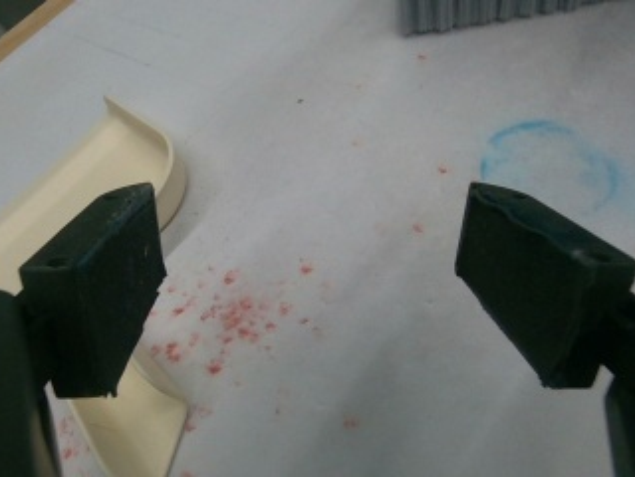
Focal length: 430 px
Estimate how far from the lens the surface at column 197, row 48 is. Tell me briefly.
The distance from the camera to the surface at column 197, row 48 is 10.6in.
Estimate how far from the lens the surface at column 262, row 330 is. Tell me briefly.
The distance from the camera to the surface at column 262, row 330 is 6.3in.
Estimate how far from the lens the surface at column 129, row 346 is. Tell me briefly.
The distance from the camera to the surface at column 129, row 346 is 3.5in.
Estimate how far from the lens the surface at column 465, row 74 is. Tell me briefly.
The distance from the camera to the surface at column 465, row 74 is 8.0in.
